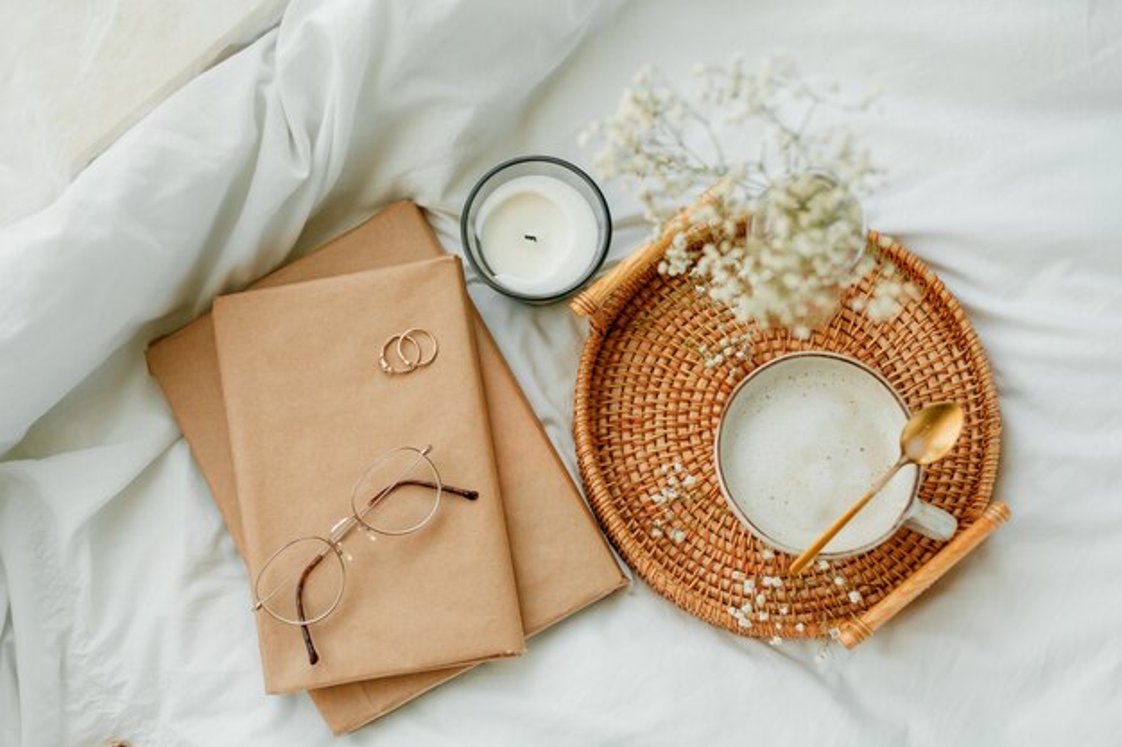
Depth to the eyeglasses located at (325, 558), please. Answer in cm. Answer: 89.5 centimetres
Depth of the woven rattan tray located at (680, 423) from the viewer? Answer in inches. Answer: 35.9 inches
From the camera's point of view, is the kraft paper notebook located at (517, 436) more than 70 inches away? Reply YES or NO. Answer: NO
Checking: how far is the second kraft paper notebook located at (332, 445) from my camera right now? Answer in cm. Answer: 90.6 centimetres
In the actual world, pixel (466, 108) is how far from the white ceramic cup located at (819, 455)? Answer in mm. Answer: 294 millimetres
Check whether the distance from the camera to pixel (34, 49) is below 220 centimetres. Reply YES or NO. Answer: YES
